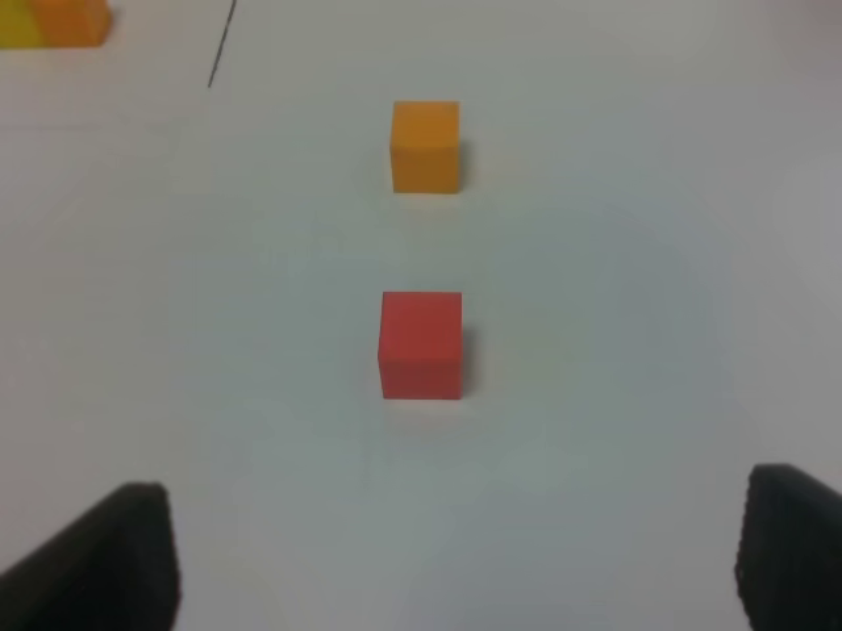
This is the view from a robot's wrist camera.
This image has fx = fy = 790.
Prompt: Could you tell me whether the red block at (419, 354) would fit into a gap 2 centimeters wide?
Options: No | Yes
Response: No

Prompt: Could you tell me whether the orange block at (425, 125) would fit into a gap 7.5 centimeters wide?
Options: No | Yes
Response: Yes

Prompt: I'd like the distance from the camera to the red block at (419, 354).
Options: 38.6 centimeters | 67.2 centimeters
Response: 38.6 centimeters

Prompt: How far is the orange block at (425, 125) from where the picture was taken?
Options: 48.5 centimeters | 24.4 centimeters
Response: 48.5 centimeters

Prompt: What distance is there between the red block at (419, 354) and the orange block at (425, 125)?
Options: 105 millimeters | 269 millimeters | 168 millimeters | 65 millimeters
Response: 168 millimeters

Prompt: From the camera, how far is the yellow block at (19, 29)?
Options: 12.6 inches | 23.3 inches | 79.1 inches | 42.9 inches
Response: 23.3 inches

